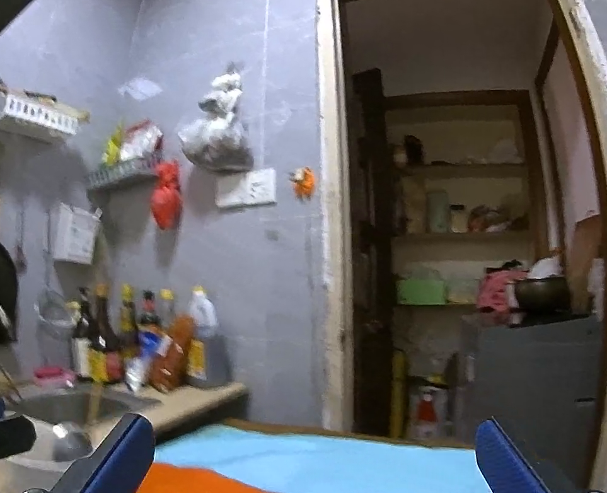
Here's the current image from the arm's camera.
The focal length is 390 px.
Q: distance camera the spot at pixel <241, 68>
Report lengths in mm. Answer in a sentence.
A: The depth of the spot at pixel <241, 68> is 1055mm.
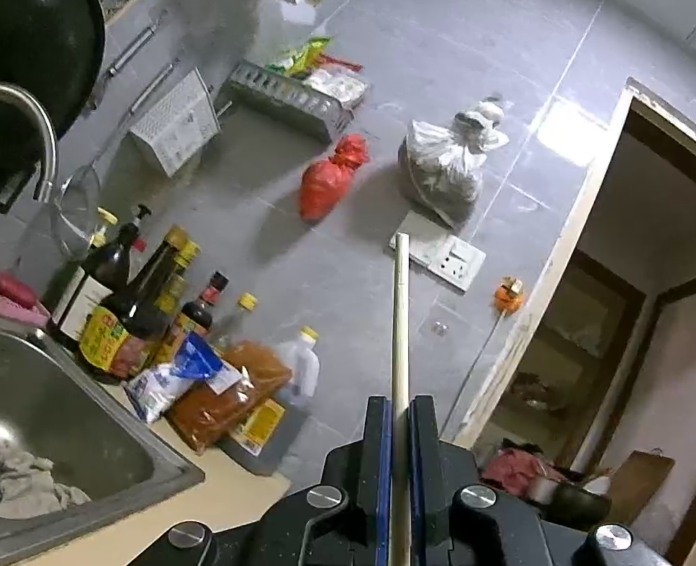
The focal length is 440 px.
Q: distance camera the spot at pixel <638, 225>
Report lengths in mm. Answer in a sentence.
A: The depth of the spot at pixel <638, 225> is 1865mm.
